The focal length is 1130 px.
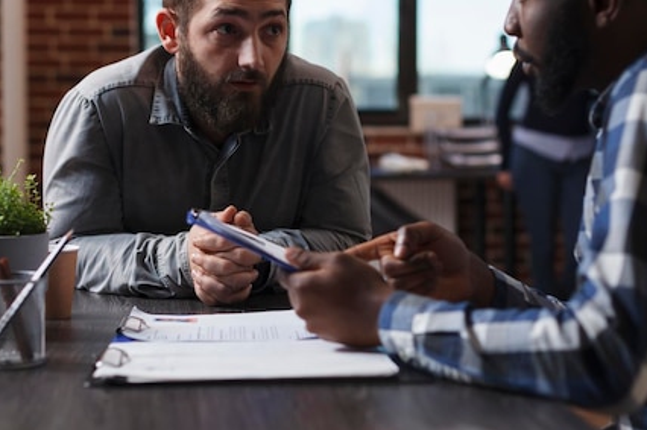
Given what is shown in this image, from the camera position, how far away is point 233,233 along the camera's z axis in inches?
48.5

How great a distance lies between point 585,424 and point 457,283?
16.0 inches

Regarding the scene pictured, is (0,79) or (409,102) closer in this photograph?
(0,79)

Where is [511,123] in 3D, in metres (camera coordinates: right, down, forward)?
(0.81, -0.39, 4.85)

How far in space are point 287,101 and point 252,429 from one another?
1271 millimetres

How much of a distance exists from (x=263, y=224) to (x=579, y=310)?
3.78ft

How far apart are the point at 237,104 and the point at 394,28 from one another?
404 centimetres

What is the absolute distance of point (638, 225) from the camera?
99cm

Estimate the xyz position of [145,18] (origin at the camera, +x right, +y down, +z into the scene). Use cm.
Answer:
(-91, -100, 575)

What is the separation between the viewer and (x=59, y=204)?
196 centimetres

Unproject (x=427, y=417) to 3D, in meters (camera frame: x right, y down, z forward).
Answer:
(0.09, 0.18, 1.01)

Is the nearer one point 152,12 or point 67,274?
point 67,274

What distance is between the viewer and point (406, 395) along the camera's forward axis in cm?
108

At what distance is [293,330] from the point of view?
1.38 meters

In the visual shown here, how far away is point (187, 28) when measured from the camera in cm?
212

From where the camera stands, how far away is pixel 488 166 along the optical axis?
540 centimetres

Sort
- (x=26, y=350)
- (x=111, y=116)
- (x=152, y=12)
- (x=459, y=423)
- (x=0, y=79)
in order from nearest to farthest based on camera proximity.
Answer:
(x=459, y=423) < (x=26, y=350) < (x=111, y=116) < (x=0, y=79) < (x=152, y=12)

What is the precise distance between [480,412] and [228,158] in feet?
3.80

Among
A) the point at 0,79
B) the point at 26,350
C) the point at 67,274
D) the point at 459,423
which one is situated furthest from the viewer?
the point at 0,79

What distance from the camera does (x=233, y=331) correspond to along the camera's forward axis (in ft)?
4.54

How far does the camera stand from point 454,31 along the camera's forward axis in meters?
6.03

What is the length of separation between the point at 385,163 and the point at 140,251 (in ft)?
11.9

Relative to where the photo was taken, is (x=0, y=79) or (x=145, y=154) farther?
(x=0, y=79)
